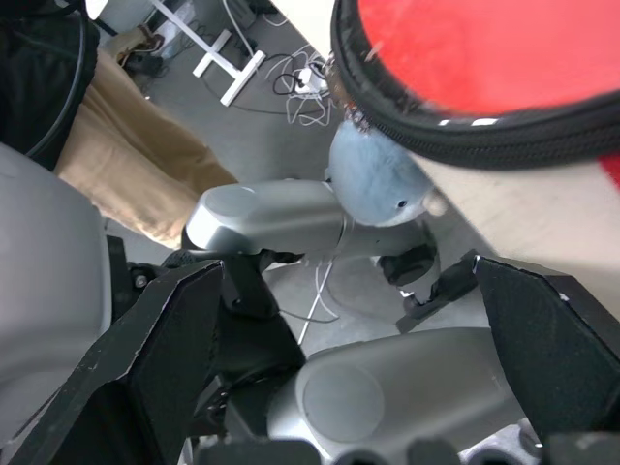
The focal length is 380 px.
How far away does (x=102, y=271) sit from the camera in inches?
8.24

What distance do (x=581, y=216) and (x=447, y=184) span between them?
0.128 feet

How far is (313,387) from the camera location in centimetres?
26.0

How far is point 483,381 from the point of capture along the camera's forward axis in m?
0.279

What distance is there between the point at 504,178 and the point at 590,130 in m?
0.024

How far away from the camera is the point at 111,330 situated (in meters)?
0.068

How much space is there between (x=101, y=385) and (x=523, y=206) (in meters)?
0.111

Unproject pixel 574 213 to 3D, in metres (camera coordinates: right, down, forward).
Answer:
(0.071, -0.005, 0.101)

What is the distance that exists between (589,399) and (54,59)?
78.3 cm

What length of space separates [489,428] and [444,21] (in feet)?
0.900

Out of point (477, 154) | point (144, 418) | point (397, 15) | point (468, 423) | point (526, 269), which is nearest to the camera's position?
point (144, 418)

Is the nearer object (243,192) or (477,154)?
(477,154)

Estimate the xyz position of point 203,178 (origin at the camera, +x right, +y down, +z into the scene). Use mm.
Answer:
(-268, -142, 1010)

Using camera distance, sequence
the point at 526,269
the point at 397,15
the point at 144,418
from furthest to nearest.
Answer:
the point at 397,15, the point at 526,269, the point at 144,418

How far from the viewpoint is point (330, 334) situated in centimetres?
104.3

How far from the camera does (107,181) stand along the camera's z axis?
762 millimetres

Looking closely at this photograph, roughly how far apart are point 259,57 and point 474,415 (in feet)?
5.123

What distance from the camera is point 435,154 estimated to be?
0.421 ft

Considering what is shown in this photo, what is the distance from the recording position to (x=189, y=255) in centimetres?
32.6

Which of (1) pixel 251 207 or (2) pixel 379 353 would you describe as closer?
(2) pixel 379 353

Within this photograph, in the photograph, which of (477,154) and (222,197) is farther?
(222,197)

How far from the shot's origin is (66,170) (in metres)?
0.706

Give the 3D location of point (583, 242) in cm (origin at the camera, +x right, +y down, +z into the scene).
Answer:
(7.2, 0.3, 9.9)
